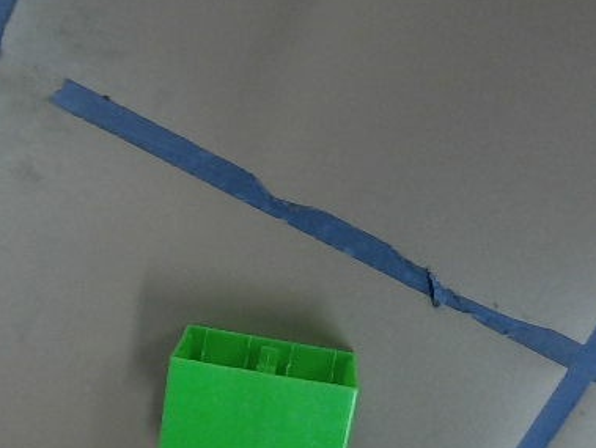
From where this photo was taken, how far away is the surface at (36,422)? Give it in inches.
roughly 10.9 in

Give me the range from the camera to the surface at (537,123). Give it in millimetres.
roughly 249 mm

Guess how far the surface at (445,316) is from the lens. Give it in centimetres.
roughly 26.2 cm

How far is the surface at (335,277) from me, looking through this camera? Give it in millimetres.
roughly 261 mm

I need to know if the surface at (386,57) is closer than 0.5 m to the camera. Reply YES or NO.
YES

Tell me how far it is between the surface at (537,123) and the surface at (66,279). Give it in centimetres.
roughly 17.3 cm

